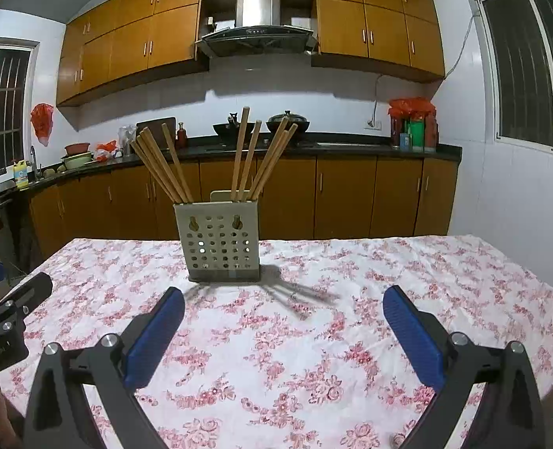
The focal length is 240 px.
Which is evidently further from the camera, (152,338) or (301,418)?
(301,418)

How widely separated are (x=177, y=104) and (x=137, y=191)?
90.4 cm

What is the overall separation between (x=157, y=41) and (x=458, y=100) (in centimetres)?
242.8

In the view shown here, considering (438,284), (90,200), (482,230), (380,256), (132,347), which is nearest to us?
(132,347)

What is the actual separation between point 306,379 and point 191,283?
26.2 centimetres

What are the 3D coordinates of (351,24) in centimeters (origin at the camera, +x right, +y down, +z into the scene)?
(55.0, -151.1, 129.1)

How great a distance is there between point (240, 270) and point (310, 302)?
0.425 ft

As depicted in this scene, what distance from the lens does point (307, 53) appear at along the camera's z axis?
1704 mm

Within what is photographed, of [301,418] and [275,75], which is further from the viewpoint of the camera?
[275,75]

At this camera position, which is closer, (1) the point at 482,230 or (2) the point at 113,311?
(2) the point at 113,311

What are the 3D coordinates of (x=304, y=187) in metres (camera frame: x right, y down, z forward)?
(0.185, -0.240, 1.559)

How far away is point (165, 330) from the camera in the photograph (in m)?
0.092

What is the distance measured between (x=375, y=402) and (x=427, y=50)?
229.5 cm

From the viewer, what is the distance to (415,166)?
1.490m

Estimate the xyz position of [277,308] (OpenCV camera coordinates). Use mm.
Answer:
(1, 124, 343)

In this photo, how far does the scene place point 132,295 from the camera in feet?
1.152

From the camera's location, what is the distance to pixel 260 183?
0.339m

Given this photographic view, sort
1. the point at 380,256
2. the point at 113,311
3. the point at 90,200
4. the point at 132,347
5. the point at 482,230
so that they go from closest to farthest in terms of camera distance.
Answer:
the point at 132,347
the point at 113,311
the point at 380,256
the point at 482,230
the point at 90,200

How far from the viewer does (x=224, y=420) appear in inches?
6.86

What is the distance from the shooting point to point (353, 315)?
1.038 feet

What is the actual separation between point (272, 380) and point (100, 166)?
1.965 metres

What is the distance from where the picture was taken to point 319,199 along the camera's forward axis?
1.588 m

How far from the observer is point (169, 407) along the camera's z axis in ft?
0.585
